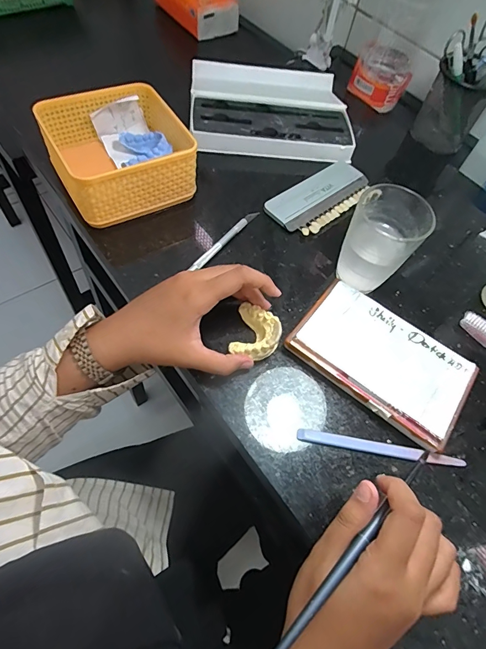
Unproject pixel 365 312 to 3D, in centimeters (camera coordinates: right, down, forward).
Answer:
(11.6, -1.1, 35.5)

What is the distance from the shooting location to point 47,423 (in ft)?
1.053

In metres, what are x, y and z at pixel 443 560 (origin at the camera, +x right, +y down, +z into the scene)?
(0.122, 0.144, 0.228)

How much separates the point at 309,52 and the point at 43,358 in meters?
0.641

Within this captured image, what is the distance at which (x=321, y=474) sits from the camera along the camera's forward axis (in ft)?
0.970

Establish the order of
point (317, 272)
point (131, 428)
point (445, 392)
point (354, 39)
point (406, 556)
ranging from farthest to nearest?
point (131, 428) → point (354, 39) → point (317, 272) → point (445, 392) → point (406, 556)

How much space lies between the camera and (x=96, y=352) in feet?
0.985

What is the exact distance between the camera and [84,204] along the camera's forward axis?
1.181 ft

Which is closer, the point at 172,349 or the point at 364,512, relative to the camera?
the point at 364,512

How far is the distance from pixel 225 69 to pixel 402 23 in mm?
247

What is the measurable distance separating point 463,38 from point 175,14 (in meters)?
0.576

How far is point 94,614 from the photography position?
0.195 metres

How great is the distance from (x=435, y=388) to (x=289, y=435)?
13.3 cm

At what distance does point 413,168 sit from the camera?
0.611 meters

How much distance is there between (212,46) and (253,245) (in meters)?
0.604

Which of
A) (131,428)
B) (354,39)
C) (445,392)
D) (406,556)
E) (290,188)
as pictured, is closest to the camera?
(406,556)

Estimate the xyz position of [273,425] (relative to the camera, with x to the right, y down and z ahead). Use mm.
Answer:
(25, 84, 312)

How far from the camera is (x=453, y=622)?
0.256 meters

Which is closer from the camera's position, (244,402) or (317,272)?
(244,402)

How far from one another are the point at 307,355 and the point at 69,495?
0.210m

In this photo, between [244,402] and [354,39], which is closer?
[244,402]

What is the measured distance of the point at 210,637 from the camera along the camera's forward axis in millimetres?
355

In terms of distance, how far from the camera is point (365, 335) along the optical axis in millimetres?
343
